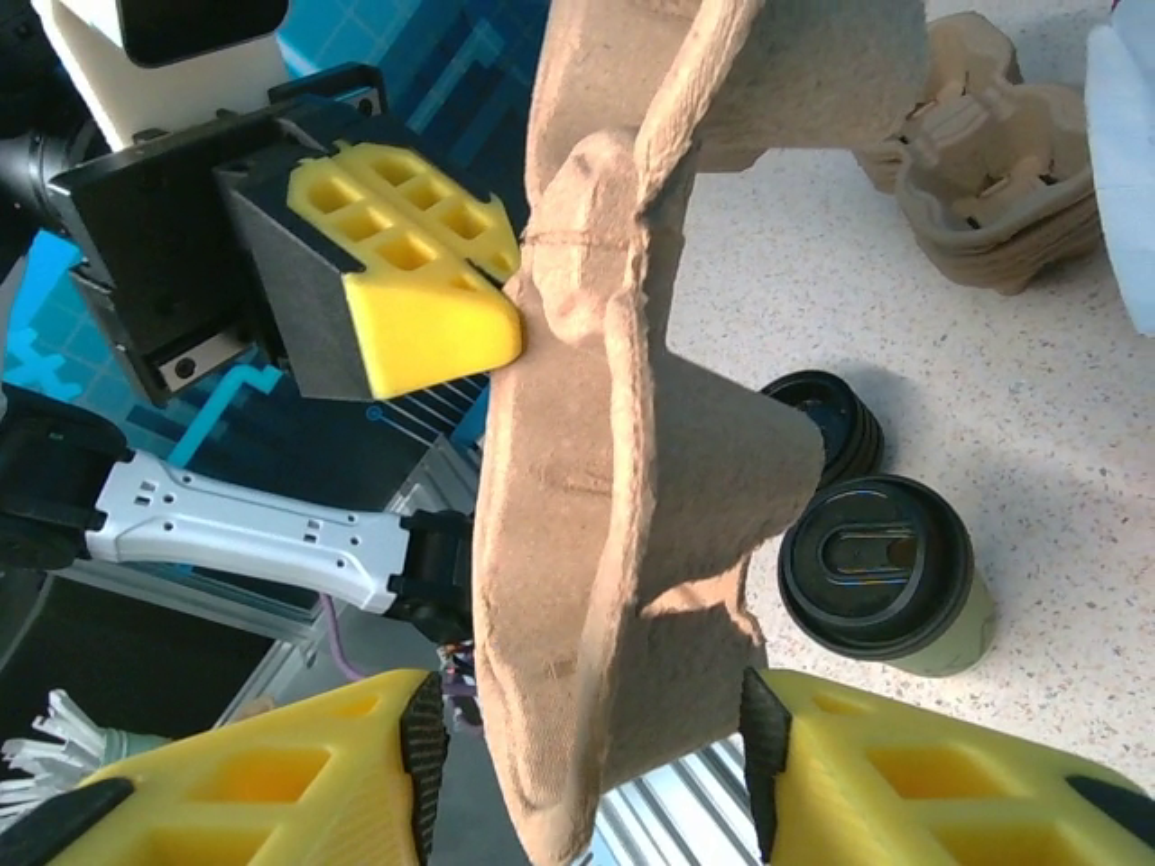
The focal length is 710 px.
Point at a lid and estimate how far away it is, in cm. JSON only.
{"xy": [876, 567], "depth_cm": 31.7}
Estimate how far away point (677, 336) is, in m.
0.660
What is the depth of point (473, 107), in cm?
72.8
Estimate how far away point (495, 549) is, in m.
0.169
